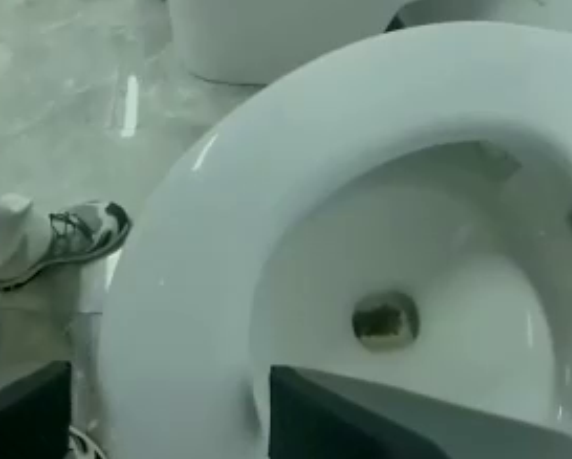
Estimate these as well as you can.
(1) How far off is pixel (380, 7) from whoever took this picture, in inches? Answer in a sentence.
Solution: Pixel (380, 7) sits 21.4 inches from the camera.
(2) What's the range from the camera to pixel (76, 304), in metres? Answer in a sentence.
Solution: Looking through the camera, pixel (76, 304) is about 0.479 metres away.
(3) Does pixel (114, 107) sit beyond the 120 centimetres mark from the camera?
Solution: no
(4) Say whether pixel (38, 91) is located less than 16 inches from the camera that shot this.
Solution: no
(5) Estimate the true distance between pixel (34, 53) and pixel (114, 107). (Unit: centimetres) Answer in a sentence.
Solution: Pixel (34, 53) and pixel (114, 107) are 37.5 centimetres apart.
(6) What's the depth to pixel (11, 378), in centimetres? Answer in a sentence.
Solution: Looking through the camera, pixel (11, 378) is about 5.6 centimetres away.
